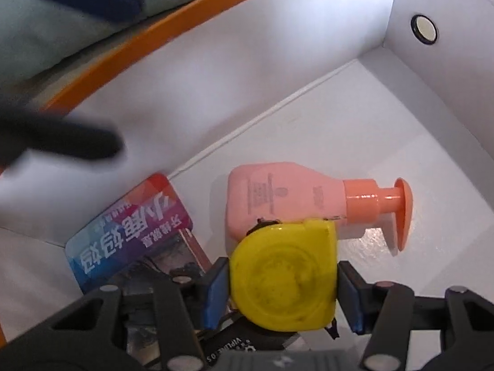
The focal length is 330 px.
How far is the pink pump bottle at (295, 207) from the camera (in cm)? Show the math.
True span ~ 10.2 cm
Edge pixels: (225, 207), (412, 209)
Span in pixels = sqrt((412 - 225)**2 + (209 - 207)**2) = 187 px
Depth = focal length * true span / span in pixels = 330 * 10.2 / 187 = 18.0 cm
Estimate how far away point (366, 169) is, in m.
0.210
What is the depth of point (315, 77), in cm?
22.6
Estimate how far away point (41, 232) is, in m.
0.163
